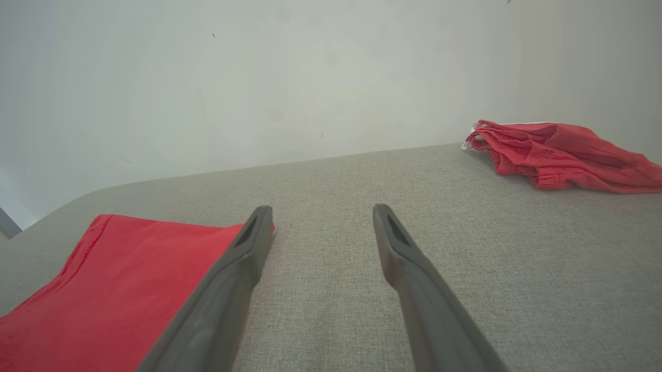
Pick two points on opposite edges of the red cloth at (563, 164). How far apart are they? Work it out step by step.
Real size ≈ 6.6 cm
Endpoints: (562, 188), (566, 124)
Apparent size = sqrt((566 - 562)^2 + (188 - 124)^2) = 64 px
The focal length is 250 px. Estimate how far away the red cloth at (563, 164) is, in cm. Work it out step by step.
Depth = focal length * real size / apparent size = 250 * 6.6 / 64 = 25.8 cm
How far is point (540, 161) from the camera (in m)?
0.261
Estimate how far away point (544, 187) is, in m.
0.263
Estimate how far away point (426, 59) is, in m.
0.513
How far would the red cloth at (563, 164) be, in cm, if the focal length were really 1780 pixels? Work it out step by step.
Depth = focal length * real size / apparent size = 1780 * 6.6 / 64 = 183.6 cm
